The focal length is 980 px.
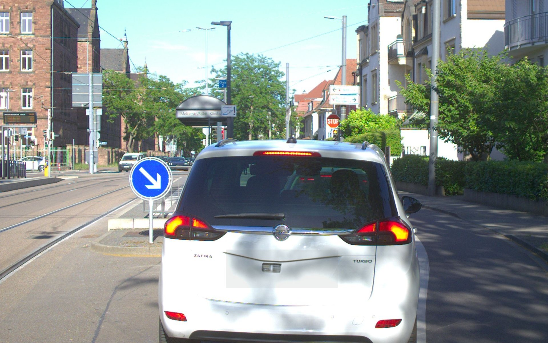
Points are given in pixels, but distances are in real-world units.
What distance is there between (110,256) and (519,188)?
14.9 meters

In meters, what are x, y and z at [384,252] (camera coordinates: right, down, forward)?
(0.72, 0.53, 6.23)

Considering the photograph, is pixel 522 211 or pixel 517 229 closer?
pixel 517 229

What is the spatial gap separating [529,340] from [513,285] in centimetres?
362

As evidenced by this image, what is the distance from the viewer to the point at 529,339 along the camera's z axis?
334 inches

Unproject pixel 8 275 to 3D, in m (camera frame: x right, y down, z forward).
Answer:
(-3.37, 1.36, 12.46)

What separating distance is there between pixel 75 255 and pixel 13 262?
1085 mm

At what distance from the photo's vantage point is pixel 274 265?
20.9 feet

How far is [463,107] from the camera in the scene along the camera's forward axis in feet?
114

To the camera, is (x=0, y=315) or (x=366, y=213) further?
(x=0, y=315)

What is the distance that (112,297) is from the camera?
33.9 feet

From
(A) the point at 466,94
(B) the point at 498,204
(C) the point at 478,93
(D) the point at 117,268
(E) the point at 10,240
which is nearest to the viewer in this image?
(D) the point at 117,268

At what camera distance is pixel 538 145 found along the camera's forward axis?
112 feet

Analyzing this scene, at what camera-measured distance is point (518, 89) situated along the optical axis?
28.5 meters

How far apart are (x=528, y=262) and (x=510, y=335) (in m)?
6.27

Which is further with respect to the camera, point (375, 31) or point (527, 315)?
point (375, 31)

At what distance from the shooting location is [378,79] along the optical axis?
234 ft

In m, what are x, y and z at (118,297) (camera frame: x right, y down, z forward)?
(-1.62, 1.36, 10.37)

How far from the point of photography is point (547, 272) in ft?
44.1

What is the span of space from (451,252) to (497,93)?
15306 millimetres

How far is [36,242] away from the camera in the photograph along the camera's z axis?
16902mm

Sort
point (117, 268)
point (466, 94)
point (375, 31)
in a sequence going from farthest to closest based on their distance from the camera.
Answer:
point (375, 31) → point (466, 94) → point (117, 268)

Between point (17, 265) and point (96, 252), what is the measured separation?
1679 millimetres
